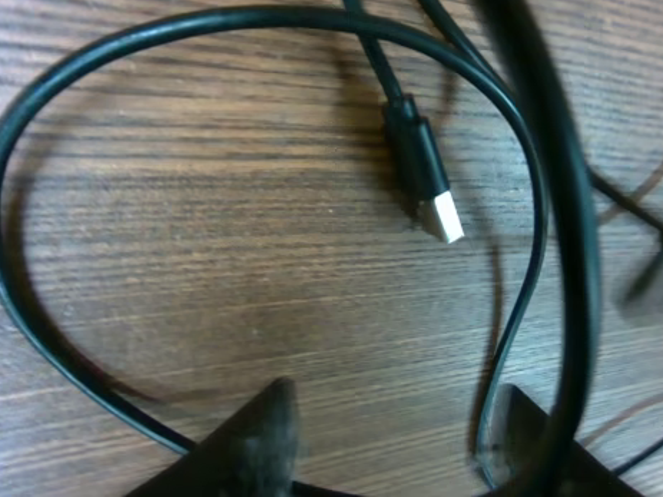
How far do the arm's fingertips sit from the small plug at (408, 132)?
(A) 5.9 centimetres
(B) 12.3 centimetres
(A) 5.9 centimetres
